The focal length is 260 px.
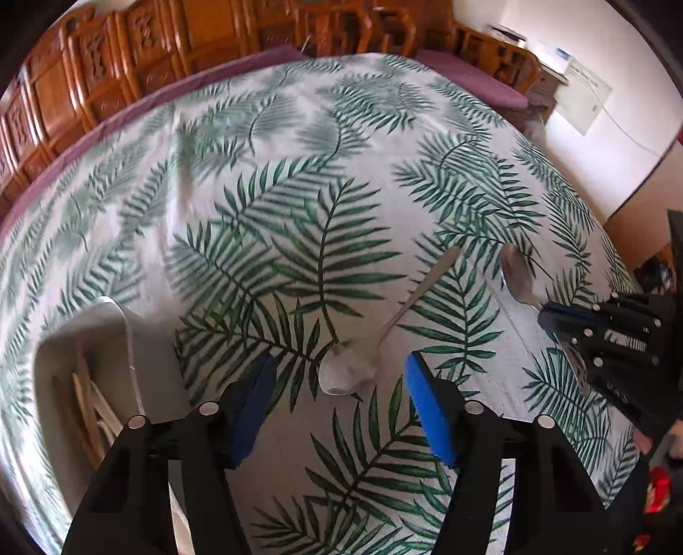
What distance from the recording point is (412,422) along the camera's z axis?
14.1 cm

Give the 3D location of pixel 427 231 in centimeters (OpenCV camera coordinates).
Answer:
(6.9, -4.7, 19.7)

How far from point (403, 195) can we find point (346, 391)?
0.534ft

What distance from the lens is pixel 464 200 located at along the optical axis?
0.216 meters

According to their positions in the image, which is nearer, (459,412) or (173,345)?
(459,412)

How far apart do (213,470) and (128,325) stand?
9.6 cm

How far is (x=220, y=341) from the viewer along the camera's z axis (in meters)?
0.154

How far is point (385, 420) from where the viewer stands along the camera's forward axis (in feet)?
0.462

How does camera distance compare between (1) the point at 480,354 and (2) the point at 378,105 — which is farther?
(2) the point at 378,105

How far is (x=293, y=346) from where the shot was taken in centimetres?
15.6

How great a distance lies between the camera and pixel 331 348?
157 millimetres

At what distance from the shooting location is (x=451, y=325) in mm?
167

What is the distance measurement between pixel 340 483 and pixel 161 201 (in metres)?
0.274

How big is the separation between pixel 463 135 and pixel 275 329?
0.318 m

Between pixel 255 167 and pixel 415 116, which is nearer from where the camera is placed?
pixel 255 167

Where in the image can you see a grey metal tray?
(127,341)

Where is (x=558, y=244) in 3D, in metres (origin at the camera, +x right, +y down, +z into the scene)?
(0.234, -0.049, 0.207)

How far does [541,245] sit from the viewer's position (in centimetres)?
20.3
